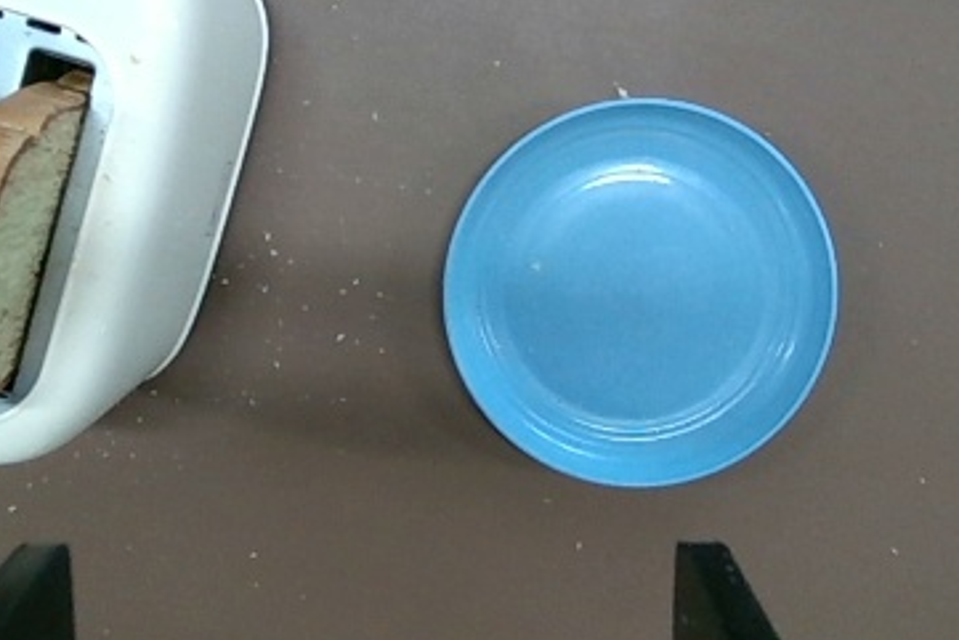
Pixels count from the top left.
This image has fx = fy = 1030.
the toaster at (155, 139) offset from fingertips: Left 9.5cm / up 5.7cm / forward 21.9cm
